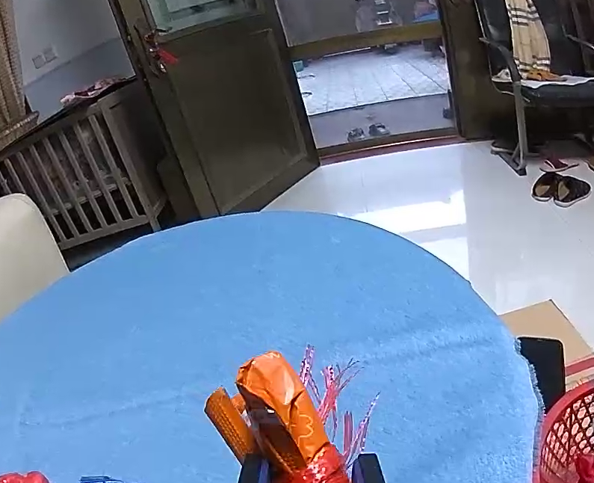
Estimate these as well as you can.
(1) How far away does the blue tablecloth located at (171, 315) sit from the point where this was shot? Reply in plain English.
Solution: Along the camera's viewing axis, the blue tablecloth located at (171, 315) is 56.4cm out.
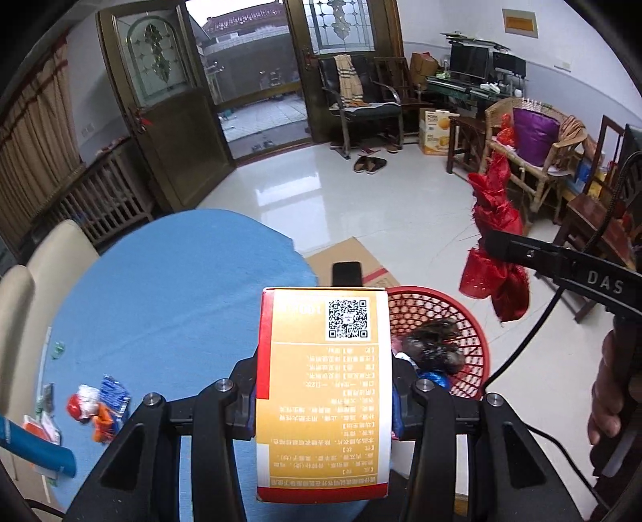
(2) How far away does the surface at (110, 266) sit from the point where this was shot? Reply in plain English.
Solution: Along the camera's viewing axis, the surface at (110, 266) is 51.0cm out.
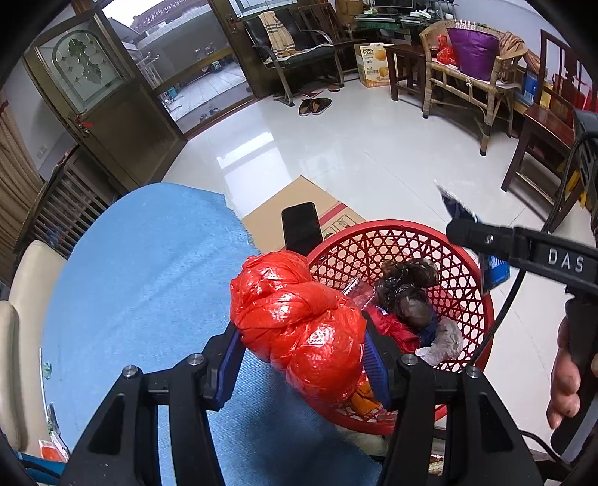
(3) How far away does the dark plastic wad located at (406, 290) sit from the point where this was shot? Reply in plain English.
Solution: Along the camera's viewing axis, the dark plastic wad located at (406, 290) is 25.4cm out.
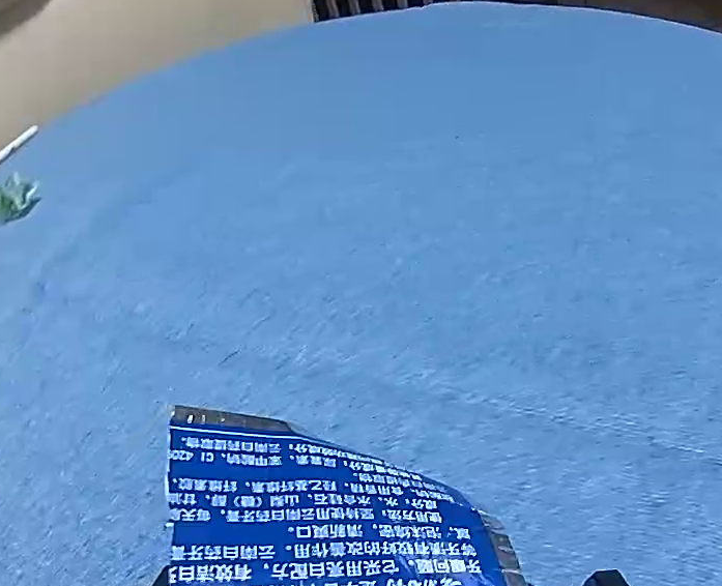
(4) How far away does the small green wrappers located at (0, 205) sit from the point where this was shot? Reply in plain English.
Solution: Along the camera's viewing axis, the small green wrappers located at (0, 205) is 38.6cm out.
